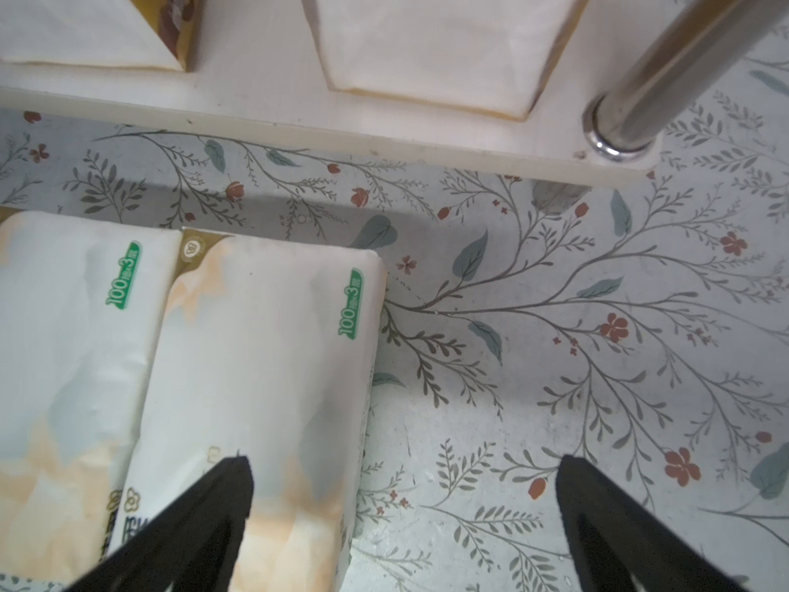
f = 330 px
Picture this frame reflected across its horizontal center line. On which side of the white tissue pack located at [471, 54], right or left, does the inner white pack located at [267, 344] land?
[a] right [b] left
-> [b] left
Counting objects from the left edge of the photo, would the white tissue pack located at [471, 54] be counted before the inner white pack located at [267, 344]?
[a] no [b] yes
-> [a] no
